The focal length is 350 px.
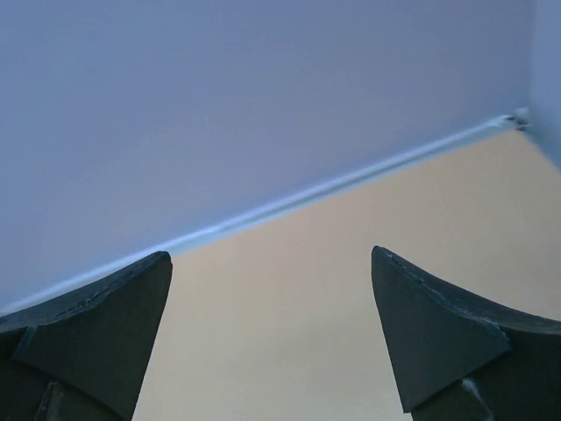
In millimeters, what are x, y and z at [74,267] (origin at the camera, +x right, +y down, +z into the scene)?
(-448, 118, 738)

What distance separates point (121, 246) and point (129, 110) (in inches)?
12.81

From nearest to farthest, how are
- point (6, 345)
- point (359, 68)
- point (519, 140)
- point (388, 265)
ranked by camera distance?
point (6, 345), point (388, 265), point (359, 68), point (519, 140)

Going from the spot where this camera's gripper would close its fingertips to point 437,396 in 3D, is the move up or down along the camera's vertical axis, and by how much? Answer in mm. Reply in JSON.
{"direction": "down", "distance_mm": 27}

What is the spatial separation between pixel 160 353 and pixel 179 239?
0.724 ft

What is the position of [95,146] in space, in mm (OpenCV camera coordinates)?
(-279, -99, 515)

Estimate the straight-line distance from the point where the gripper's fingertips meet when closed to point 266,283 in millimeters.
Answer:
395

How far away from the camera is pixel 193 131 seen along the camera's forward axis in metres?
0.507

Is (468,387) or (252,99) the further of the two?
(252,99)

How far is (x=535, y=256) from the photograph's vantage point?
39.2cm

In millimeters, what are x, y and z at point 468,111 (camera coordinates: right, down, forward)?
(279, -152, 515)

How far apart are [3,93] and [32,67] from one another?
63mm

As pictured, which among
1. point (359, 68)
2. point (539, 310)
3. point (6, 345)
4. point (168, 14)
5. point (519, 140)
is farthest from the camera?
point (519, 140)

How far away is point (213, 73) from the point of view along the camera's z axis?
1.461ft

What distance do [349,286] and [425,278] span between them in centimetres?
37.8

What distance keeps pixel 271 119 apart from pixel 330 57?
118 millimetres

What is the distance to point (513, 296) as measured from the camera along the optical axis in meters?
0.377

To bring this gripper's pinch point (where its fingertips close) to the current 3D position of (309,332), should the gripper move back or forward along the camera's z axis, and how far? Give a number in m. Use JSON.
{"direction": "forward", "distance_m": 0.305}

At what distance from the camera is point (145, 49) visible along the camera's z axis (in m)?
0.417

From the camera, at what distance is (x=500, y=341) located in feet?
0.200

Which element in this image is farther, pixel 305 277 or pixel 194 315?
pixel 194 315

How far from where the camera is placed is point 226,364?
478 mm

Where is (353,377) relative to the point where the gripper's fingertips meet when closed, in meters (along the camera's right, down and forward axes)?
(0.087, 0.170, 0.248)

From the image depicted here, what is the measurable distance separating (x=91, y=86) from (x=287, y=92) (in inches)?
10.07

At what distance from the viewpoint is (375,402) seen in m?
0.372

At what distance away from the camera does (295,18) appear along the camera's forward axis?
403 millimetres
